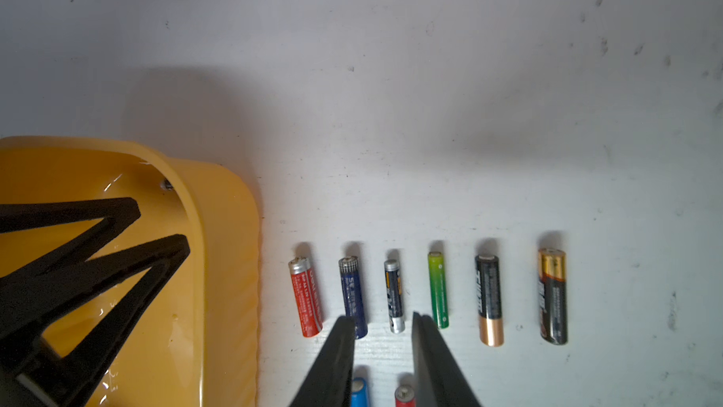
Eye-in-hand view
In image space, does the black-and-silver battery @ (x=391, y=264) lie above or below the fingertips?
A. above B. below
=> A
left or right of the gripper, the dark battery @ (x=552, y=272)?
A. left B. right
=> B
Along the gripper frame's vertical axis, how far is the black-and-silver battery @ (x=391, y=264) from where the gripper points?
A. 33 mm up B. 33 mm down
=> B
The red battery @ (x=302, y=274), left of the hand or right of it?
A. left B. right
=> A
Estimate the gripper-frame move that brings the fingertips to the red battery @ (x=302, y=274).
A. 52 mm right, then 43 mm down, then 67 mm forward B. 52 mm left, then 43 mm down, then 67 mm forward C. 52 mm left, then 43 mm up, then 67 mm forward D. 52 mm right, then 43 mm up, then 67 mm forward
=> B
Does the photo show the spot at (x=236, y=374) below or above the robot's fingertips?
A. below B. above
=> A
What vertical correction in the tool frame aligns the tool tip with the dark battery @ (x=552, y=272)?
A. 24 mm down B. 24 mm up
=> A
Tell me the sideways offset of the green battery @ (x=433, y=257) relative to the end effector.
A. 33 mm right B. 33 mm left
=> A
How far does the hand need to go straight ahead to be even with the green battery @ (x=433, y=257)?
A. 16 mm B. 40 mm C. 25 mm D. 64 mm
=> D
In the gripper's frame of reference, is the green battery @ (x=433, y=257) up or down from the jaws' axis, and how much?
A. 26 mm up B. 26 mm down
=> B
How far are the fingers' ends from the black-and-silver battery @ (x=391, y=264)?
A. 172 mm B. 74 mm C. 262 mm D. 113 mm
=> B
